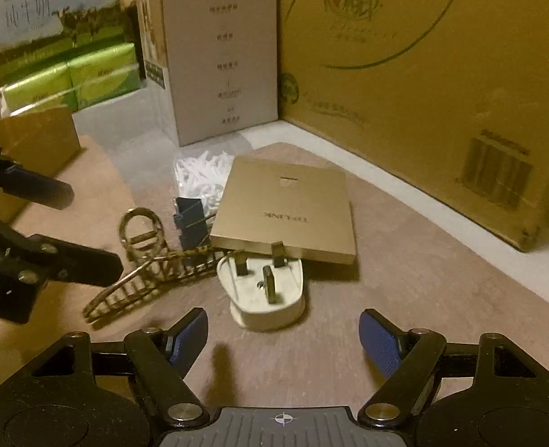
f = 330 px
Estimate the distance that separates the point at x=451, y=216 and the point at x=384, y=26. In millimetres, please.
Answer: Just about 169 mm.
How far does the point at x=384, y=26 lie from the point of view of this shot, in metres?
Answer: I'd say 0.236 m.
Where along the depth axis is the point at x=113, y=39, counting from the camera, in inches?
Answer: 21.1 in from the camera.
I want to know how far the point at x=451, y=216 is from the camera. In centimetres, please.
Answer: I'd estimate 25.4 cm.
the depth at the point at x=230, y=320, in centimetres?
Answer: The depth is 18.7 cm.
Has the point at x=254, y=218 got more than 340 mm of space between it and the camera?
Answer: No
